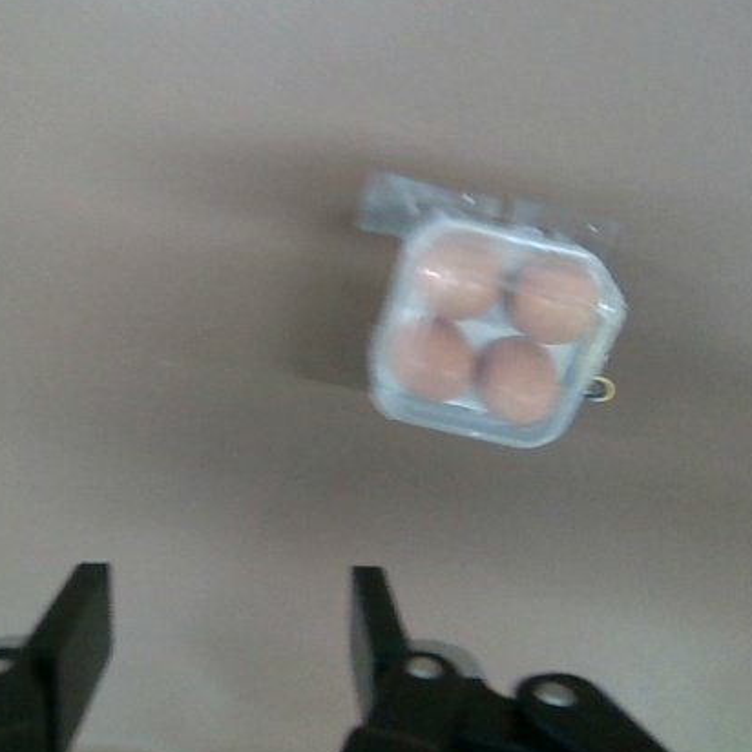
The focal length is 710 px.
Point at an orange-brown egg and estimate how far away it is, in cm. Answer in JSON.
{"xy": [553, 298], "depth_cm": 32.9}
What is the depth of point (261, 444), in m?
0.434
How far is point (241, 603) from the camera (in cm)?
48.9
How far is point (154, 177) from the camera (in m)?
0.369
